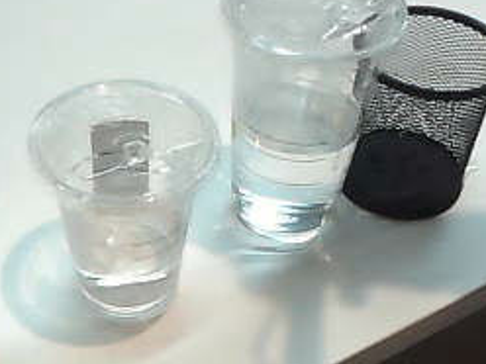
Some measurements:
(1) 4.9 cm of clearance, enough for the small cup @ (124, 151)? Write 1 for yes and 0 for no.
Solution: 0
(2) What would the small cup @ (124, 151) measure tip to tip? Measure in cm. Digits only.
Solution: 11.6
